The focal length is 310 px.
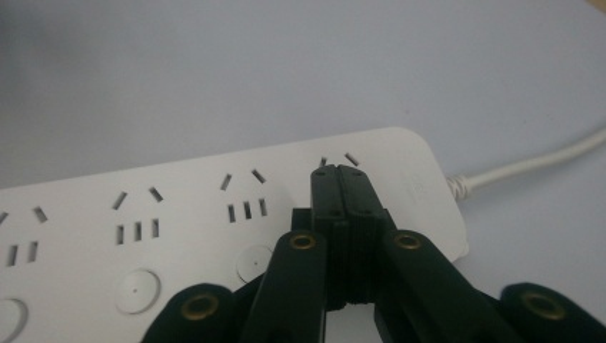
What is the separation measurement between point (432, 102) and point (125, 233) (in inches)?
7.26

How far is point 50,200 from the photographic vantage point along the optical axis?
12.1 centimetres

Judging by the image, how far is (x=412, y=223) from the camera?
127 mm

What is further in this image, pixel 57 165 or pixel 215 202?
pixel 57 165

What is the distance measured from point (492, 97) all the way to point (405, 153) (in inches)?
4.23

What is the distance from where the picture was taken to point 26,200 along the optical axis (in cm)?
12.0

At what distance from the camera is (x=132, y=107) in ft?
0.594

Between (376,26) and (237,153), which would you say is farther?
(376,26)

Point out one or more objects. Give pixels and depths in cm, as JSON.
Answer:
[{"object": "power strip", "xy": [177, 215], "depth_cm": 12.3}]

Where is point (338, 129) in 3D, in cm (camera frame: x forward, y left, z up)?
(18.4, -2.1, 2.5)

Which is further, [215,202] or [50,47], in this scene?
[50,47]

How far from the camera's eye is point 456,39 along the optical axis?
228mm

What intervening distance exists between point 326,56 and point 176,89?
100 mm

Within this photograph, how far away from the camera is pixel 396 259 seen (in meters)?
0.061

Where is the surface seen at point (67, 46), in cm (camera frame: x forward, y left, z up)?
(19.8, 15.1, 8.0)

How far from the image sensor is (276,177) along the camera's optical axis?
13.3 centimetres

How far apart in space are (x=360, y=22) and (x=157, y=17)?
14.5 centimetres

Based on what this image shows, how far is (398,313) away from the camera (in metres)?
0.062
